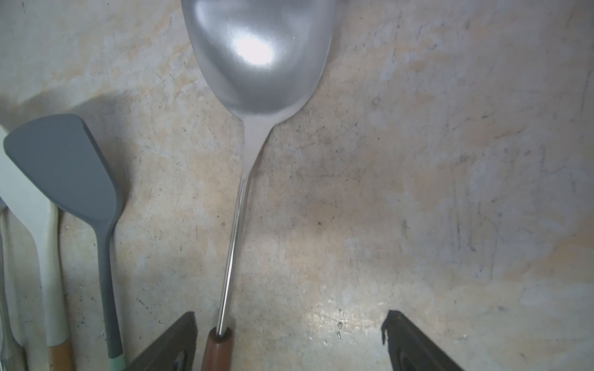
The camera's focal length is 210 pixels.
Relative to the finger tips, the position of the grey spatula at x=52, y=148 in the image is higher.
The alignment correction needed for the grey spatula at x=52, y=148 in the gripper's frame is 19.5 cm left and 4.6 cm up.
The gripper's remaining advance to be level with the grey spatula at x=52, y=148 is 10.1 cm.
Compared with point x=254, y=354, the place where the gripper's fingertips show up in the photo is higher.
